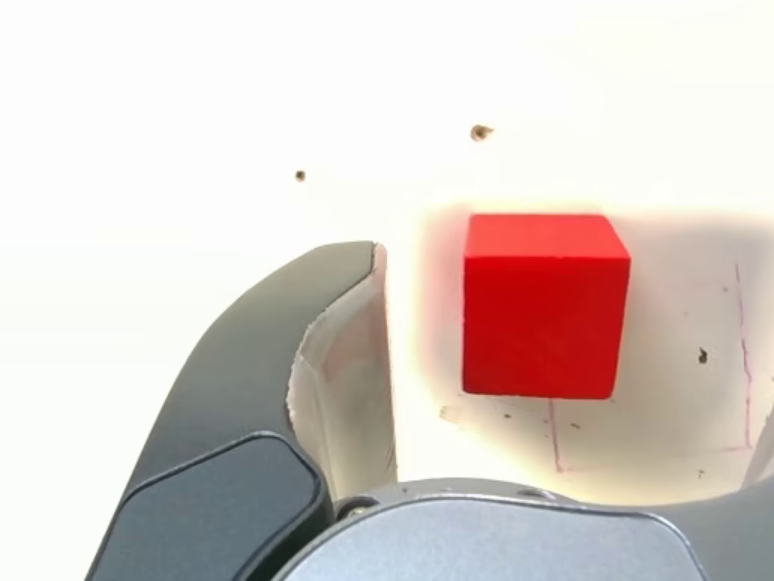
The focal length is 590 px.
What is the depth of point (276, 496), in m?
0.067
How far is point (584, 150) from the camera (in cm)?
16.6
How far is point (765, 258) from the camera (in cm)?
16.7
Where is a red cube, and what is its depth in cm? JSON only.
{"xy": [545, 305], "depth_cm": 14.8}
